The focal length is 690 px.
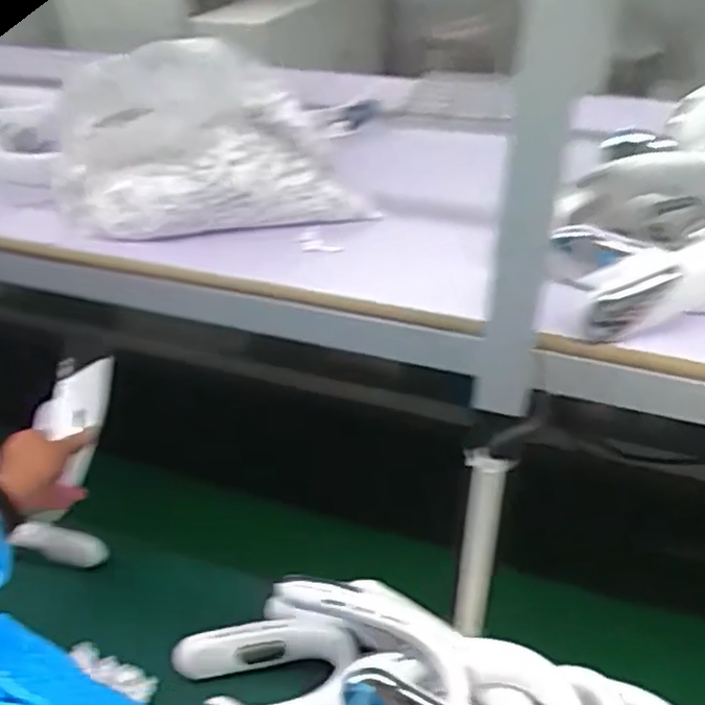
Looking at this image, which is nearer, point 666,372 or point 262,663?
point 666,372

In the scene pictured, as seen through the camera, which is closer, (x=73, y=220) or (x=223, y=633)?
(x=73, y=220)

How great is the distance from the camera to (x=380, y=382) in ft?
3.541

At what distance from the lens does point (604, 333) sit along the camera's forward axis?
1.826 ft

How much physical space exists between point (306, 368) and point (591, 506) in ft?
1.938

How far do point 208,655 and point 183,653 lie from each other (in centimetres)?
2.9

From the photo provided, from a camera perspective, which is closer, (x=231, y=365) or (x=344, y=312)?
(x=344, y=312)

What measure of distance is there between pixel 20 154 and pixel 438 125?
1.649ft

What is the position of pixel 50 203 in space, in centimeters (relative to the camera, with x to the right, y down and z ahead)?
(-29.1, -14.3, 66.8)

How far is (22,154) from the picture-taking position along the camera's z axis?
0.683 meters

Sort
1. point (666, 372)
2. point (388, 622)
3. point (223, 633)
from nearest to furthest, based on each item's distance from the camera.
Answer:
point (666, 372), point (388, 622), point (223, 633)

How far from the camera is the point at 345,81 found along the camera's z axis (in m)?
0.965

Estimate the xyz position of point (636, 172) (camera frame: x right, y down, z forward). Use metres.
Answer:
(0.253, -0.160, 0.618)

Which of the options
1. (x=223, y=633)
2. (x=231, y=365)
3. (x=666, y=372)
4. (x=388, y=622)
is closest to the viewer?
(x=666, y=372)

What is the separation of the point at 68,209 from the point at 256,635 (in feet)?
1.578

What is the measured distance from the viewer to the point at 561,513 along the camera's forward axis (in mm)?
1260

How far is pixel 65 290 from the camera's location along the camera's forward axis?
25.56 inches

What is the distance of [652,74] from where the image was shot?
5.715 feet

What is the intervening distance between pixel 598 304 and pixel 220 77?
1.143 feet

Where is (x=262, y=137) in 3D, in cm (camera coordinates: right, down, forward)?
(-8.0, -19.1, 61.4)

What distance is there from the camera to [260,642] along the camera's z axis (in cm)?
75.4

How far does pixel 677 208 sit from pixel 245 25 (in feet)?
2.357

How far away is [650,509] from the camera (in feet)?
3.639
